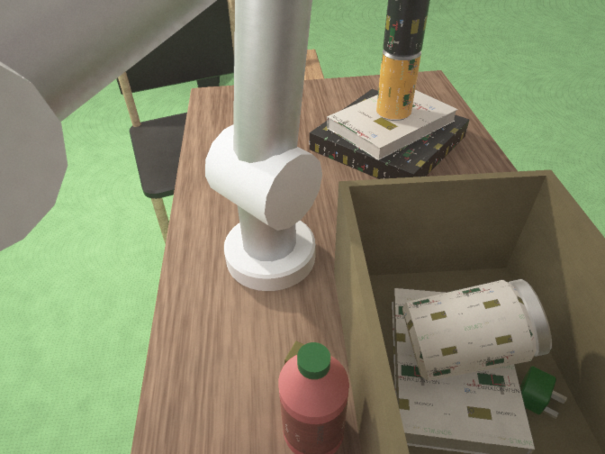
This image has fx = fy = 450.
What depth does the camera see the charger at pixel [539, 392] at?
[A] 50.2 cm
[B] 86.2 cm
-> [A] 50.2 cm
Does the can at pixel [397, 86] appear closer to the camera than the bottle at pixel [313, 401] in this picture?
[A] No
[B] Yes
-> [A] No
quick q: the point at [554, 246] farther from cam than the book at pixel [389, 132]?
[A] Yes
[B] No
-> [B] No
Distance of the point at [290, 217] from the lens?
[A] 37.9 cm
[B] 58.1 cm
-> [B] 58.1 cm
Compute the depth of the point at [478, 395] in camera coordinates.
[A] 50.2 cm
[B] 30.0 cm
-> [A] 50.2 cm
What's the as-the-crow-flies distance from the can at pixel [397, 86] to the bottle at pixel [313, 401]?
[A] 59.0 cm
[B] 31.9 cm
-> [A] 59.0 cm
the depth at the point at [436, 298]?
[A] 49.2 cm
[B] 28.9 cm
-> [A] 49.2 cm
